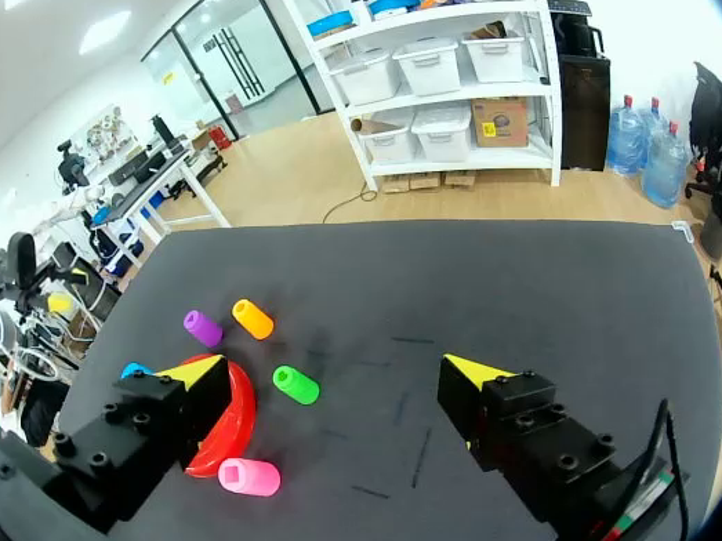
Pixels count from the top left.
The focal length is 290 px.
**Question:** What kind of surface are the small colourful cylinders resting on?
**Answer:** Most of them rest on a dark grey tabletop with some black marks on it.

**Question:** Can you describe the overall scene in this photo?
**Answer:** Two black gripper arms with yellow tips reach over a dark table that holds a red round object and several small colourful plastic cylinders. Behind the table is a bright room with a light wood-coloured floor, a white shelving unit full of bins, and large blue water bottles. A cluttered work area and a glass partition are on the left.

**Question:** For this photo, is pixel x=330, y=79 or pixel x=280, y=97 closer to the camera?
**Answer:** pixel x=330, y=79

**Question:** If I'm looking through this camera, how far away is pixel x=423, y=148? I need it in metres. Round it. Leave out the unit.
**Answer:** 1.53

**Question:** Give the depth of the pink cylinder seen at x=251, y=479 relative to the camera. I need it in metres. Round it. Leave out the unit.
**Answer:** 0.20

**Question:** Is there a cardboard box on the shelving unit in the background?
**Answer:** Yes, on a lower shelf.

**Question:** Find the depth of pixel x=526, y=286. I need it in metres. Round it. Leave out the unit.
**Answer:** 0.28

